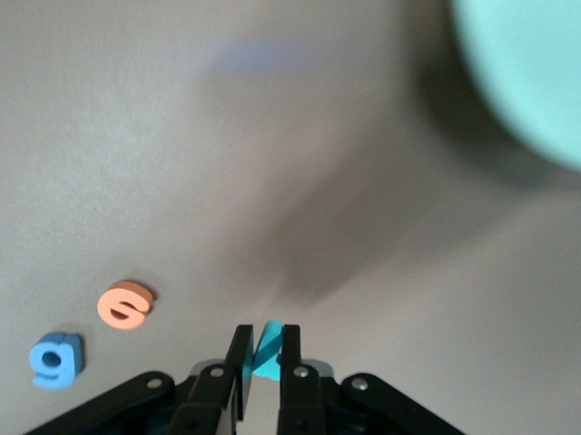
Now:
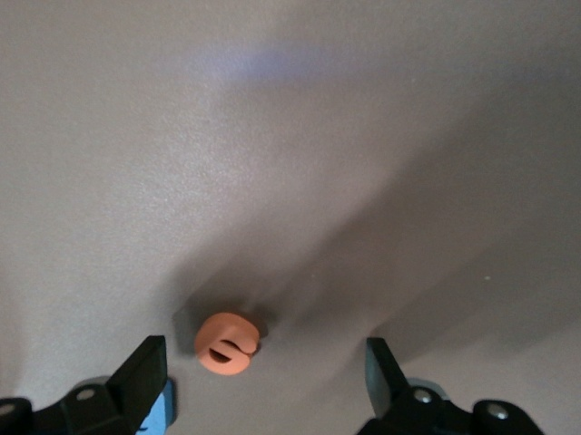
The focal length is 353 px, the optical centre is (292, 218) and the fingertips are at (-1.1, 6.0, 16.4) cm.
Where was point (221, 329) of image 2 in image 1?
[121, 293]
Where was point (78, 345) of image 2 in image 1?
out of view
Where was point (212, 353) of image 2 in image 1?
[113, 312]
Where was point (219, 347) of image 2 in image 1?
[119, 307]
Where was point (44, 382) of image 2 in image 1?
out of view
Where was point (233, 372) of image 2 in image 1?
[131, 326]
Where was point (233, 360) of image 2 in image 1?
[131, 317]
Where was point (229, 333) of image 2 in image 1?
[127, 297]
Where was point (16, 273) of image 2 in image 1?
out of view
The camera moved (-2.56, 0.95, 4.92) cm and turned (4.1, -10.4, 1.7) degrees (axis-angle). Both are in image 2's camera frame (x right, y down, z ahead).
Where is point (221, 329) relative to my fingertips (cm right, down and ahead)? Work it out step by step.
Match in image 1: (121, 293)
Lens distortion: small, but the parallax is too slight for a reliable depth
Estimated depth ≈ 14.4 cm
Right of the camera = (x − centre x) × depth / focal length = (221 − 292) × 14.4 / 353 = -2.9 cm
Down from the camera = (y − centre y) × depth / focal length = (329 − 218) × 14.4 / 353 = 4.5 cm
From the fingertips = (right, down, depth) − fingertips = (-2.9, 4.5, 14.4) − (-1.1, 6.0, 16.4) = (-1.8, -1.5, -2.0) cm
If I closed now, would that point be between the fingertips? maybe
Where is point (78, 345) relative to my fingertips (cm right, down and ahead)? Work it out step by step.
Match in image 1: out of view, so can't triangulate
Estimated depth ≈ 16.3 cm
Right of the camera ≈ -10.0 cm
Down from the camera ≈ 6.0 cm
From the fingertips = (right, down, depth) − fingertips = (-10.0, 6.0, 16.3) − (-1.1, 6.0, 16.4) = (-8.9, 0.0, -0.1) cm
If I closed now, would that point be between the fingertips? no
